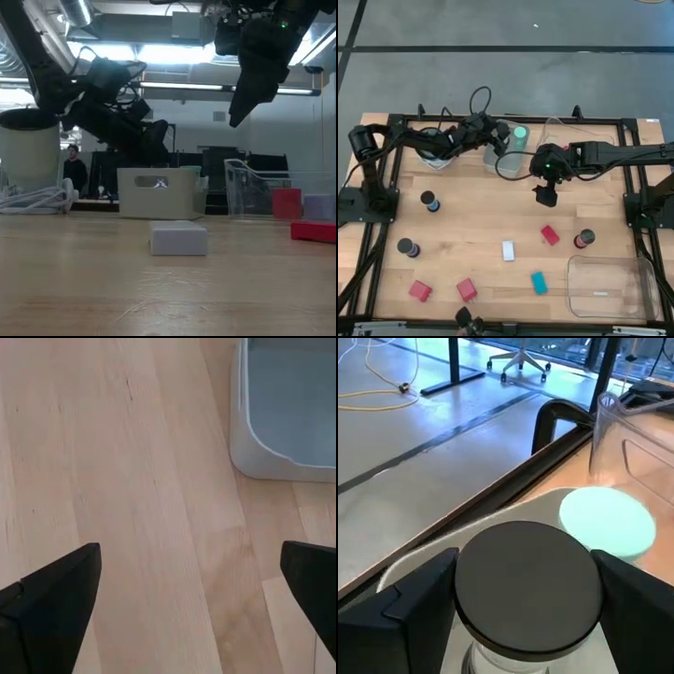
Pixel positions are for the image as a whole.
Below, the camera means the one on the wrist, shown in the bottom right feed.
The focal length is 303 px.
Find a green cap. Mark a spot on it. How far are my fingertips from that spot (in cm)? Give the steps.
Where the fingertips would meet: pixel (522, 561), depth ≈ 11.0 cm
Green cap: pixel (607, 521), depth ≈ 13.7 cm
Forward = object depth − fingertip depth = 13.7 − 11.0 = 2.7 cm
Right of the fingertips ≈ 4.1 cm
Down from the fingertips ≈ -1.3 cm
Total distance = √(forward² + right² + down²) = √(2.7² + 4.1² + (-1.3)²) = 5.1 cm
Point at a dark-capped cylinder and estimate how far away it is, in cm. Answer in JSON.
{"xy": [526, 585], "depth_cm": 8.8}
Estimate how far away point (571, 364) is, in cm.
312.1
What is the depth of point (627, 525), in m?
0.137
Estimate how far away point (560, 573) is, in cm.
9.1
